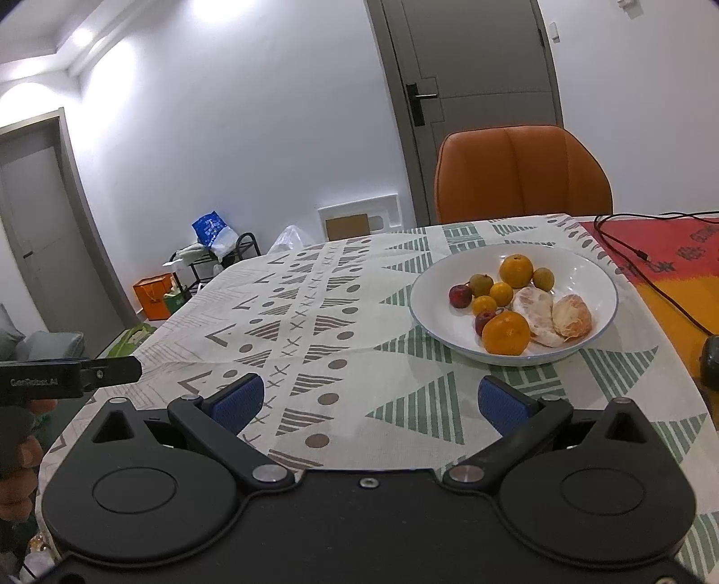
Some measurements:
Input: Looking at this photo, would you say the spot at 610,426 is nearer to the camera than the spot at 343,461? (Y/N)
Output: Y
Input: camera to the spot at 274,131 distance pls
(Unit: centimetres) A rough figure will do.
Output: 166 cm
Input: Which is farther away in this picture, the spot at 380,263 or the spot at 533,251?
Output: the spot at 380,263
